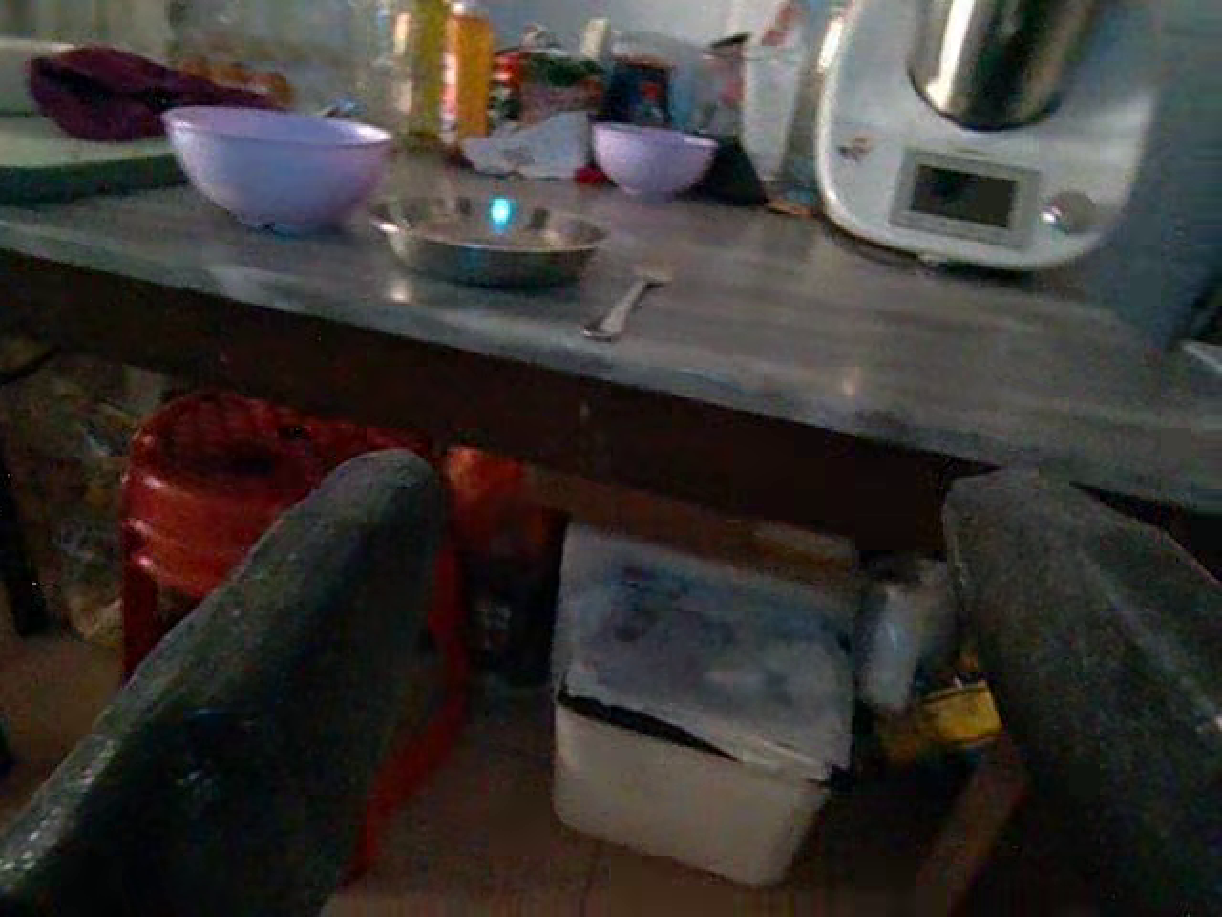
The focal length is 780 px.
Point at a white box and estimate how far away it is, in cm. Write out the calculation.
Location: (659, 797)
Endpoints: (554, 763), (800, 839)
Apparent span = sqrt((800 - 554)^2 + (839 - 763)^2) = 257 px
True span ≈ 29.3 cm
Depth = focal length * true span / apparent span = 780 * 29.3 / 257 = 88.9 cm
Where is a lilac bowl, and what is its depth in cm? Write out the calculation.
Location: (646, 161)
Endpoints: (595, 155), (707, 169)
Apparent span = sqrt((707 - 595)^2 + (169 - 155)^2) = 113 px
True span ≈ 12.5 cm
Depth = focal length * true span / apparent span = 780 * 12.5 / 113 = 86.3 cm
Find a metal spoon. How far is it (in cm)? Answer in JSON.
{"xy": [608, 325], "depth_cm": 44.0}
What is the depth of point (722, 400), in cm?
40.5
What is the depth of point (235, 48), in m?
1.000
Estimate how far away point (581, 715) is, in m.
0.862
